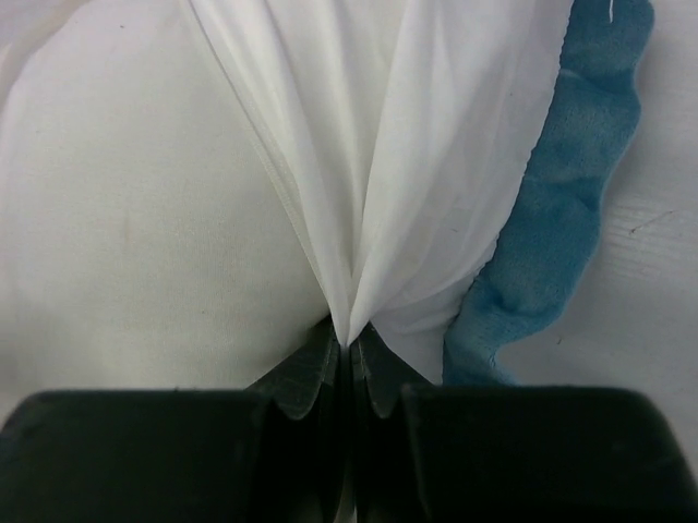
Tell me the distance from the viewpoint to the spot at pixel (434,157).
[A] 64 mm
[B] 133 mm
[B]
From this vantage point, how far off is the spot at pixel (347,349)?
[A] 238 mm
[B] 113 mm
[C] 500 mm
[B]
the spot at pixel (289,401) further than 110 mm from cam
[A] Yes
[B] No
[B]
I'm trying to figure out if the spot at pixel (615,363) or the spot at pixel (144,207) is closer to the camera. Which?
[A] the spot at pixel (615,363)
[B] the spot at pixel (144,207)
[B]
